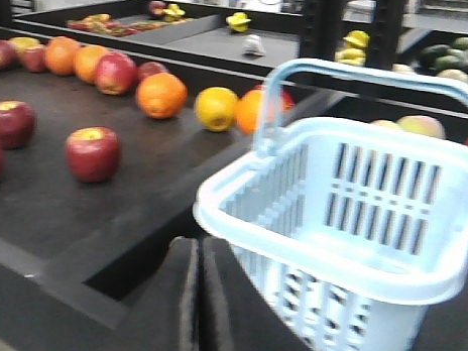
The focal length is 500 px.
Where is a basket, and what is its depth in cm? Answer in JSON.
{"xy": [348, 217], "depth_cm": 59.1}
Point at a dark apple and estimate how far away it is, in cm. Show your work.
Pixel: (93, 148)
Edges: (93, 127), (93, 182)
Apparent size = 182 − 127 = 55 px
Actual size ≈ 8.0 cm
Depth = focal length × actual size / apparent size = 500 × 8.0 / 55 = 72.7 cm
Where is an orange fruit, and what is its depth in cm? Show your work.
Pixel: (162, 95)
Edges: (144, 112), (178, 78)
Apparent size = √((178 − 144)² + (112 − 78)²) = 48 px
Actual size ≈ 9.4 cm
Depth = focal length × actual size / apparent size = 500 × 9.4 / 48 = 97.9 cm
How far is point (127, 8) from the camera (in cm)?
213.2
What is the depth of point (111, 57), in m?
1.115
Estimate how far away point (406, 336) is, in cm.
35.1
